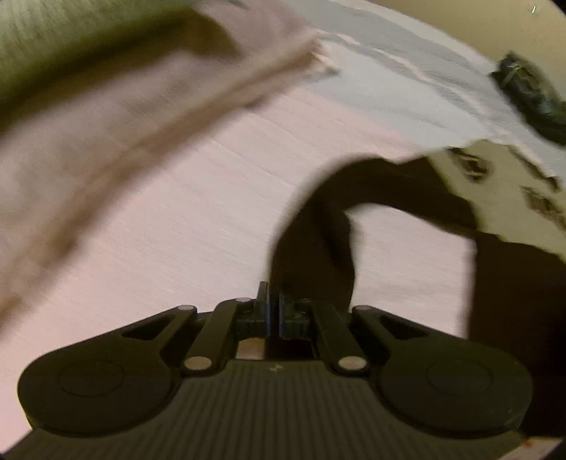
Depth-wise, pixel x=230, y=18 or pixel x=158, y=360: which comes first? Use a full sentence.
Of pixel x=230, y=18 and pixel x=158, y=360, the camera is closer to pixel x=158, y=360.
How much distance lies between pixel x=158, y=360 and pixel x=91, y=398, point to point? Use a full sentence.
The 3D distance between pixel x=158, y=360 and pixel x=91, y=398 comes to 0.023m.
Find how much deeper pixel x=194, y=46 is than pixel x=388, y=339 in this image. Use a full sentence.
The front-to-back separation from pixel x=388, y=339 back to pixel x=194, y=46 is 0.145m.
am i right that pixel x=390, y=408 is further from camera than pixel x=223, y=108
no
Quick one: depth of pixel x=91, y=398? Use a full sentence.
Pixel x=91, y=398 appears at a camera distance of 0.041m.
